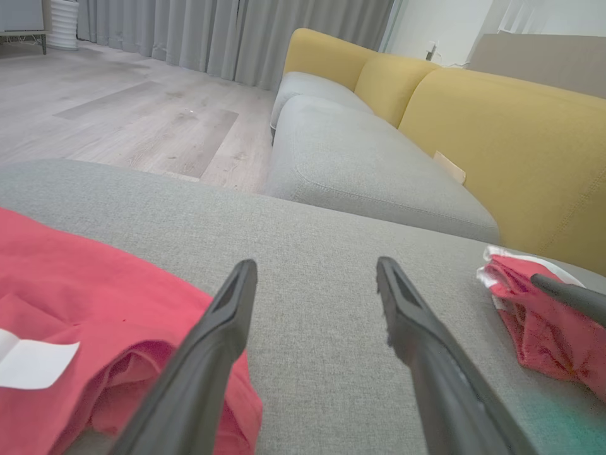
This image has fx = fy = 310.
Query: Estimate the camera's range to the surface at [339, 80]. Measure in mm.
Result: about 2679 millimetres
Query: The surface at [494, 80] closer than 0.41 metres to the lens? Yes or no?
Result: no
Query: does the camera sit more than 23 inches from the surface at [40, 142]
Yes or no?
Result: yes
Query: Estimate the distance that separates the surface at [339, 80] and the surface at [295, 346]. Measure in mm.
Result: about 2820 millimetres
